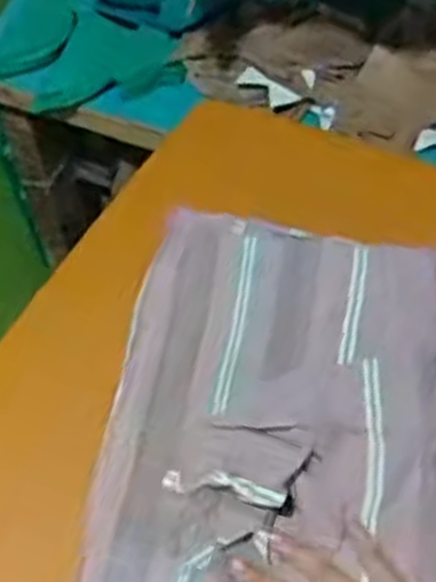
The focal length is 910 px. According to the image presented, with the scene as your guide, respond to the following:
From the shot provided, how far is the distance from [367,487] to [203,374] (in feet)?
0.42

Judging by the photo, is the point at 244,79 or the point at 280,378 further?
the point at 244,79

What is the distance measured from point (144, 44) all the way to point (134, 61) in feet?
0.07

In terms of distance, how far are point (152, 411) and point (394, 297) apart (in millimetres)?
198

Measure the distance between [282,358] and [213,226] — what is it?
11.1cm

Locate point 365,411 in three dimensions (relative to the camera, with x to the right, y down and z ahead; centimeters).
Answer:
(9.7, 7.9, 58.8)

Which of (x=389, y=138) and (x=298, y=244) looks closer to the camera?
(x=298, y=244)

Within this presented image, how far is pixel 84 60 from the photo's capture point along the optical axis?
95.4 cm

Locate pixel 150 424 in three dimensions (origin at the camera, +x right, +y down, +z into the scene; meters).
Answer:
(-0.041, 0.083, 0.574)

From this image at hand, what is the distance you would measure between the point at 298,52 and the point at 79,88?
0.23 m

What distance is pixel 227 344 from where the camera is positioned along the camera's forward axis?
615mm

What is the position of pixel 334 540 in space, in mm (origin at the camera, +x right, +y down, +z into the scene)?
(73, 155, 566)

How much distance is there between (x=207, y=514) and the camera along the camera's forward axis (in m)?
0.56

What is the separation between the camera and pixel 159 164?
0.76 metres

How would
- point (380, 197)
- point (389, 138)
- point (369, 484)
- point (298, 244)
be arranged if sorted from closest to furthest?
1. point (369, 484)
2. point (298, 244)
3. point (380, 197)
4. point (389, 138)

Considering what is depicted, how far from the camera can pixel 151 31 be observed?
3.125 ft

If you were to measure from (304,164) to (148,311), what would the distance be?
0.23 meters

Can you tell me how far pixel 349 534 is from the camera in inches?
22.33

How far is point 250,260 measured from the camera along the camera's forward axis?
0.65m

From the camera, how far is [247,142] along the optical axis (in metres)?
0.77

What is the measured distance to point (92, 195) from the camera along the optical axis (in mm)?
1225

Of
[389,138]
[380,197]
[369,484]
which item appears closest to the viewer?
[369,484]

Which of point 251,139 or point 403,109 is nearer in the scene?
point 251,139
